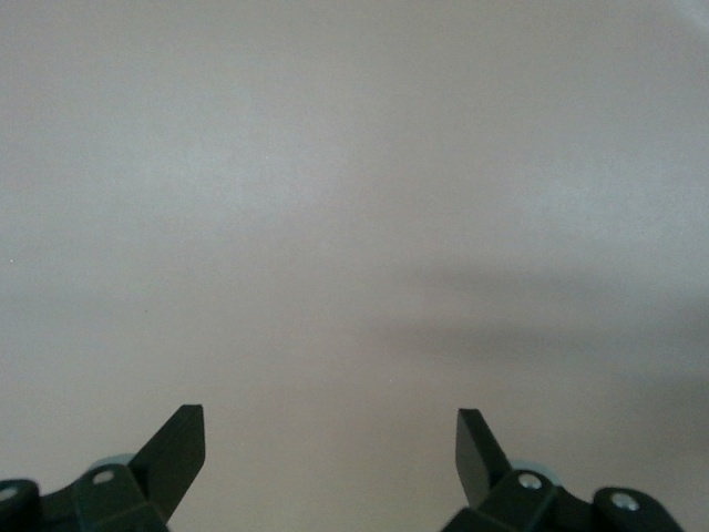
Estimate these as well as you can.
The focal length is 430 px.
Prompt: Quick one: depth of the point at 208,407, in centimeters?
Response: Approximately 61.5 cm.

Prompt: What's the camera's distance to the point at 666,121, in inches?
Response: The camera is 22.0 in from the point at 666,121.

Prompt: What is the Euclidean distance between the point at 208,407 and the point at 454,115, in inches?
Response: Roughly 20.8 in.

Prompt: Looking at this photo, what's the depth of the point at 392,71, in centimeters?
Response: About 55.9 cm from the camera.

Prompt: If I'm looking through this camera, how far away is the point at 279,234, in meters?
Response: Close to 0.585 m.

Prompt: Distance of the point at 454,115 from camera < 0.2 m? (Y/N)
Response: N.

